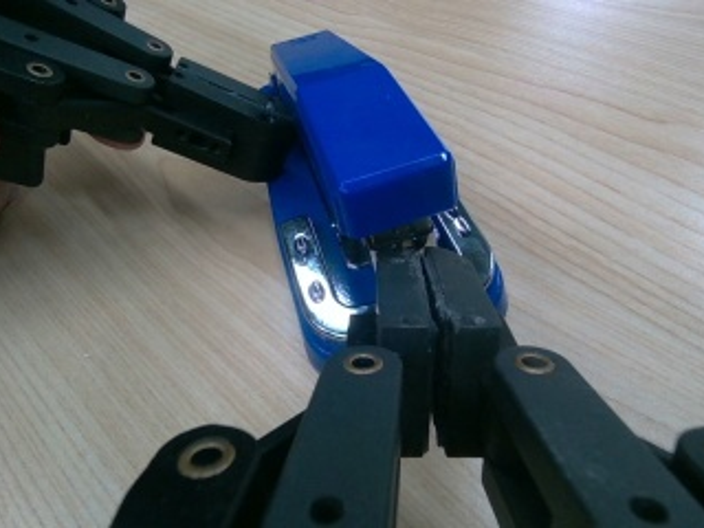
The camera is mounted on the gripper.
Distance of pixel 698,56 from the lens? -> 191 millimeters
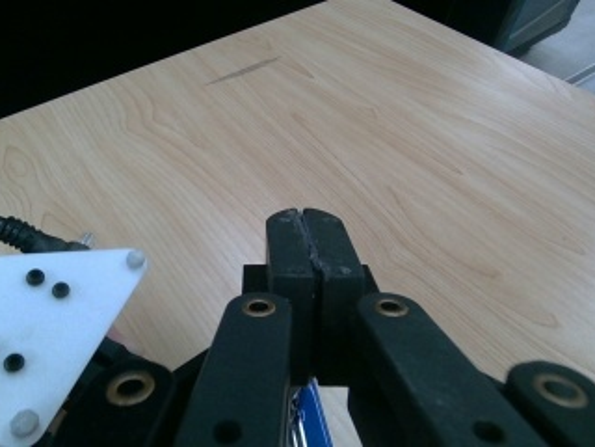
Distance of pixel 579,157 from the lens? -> 350 millimeters
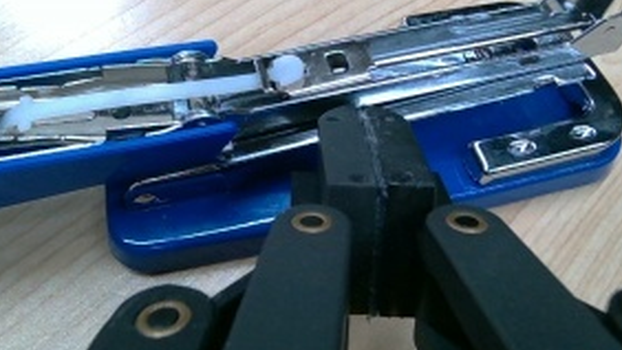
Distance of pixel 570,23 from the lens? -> 117 millimeters
